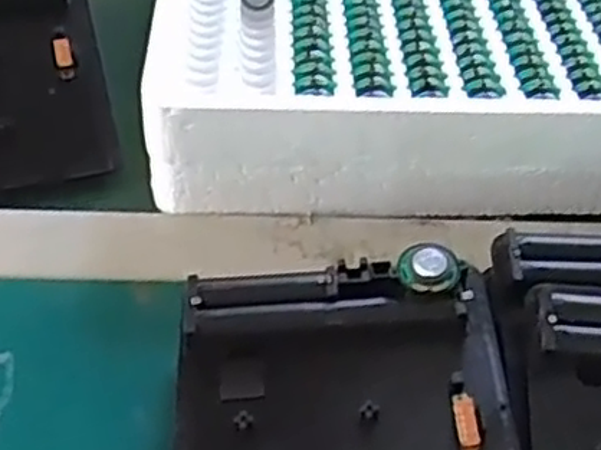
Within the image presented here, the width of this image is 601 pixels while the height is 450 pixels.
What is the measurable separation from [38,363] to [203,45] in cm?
16.8

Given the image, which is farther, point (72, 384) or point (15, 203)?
point (15, 203)

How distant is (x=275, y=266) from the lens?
14.99 inches

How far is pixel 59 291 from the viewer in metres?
0.370

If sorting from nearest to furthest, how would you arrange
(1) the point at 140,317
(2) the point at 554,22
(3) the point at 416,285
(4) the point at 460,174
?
(3) the point at 416,285, (1) the point at 140,317, (4) the point at 460,174, (2) the point at 554,22

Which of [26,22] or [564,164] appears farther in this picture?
[26,22]

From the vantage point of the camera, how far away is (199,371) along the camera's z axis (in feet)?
1.038

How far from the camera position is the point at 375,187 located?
1.302ft

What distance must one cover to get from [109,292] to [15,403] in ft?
0.183

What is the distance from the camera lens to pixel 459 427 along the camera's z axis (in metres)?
0.296

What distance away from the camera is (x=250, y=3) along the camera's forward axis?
1.494 feet

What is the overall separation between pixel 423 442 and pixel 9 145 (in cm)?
23.3

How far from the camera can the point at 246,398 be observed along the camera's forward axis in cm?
31.1

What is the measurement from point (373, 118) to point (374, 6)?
0.094 metres

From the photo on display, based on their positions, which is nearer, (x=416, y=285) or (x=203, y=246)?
(x=416, y=285)

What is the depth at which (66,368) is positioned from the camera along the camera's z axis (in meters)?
0.340

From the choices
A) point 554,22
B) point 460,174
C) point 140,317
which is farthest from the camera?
point 554,22

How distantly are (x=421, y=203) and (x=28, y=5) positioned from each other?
0.718ft

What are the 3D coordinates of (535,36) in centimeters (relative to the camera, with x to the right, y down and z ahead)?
(11.5, -9.2, 42.7)

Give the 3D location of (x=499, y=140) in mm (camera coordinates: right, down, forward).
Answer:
(86, -36, 382)

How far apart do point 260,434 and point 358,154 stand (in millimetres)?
131

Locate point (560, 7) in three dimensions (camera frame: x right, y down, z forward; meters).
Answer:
(0.135, -0.113, 0.451)

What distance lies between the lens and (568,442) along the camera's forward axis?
295 millimetres
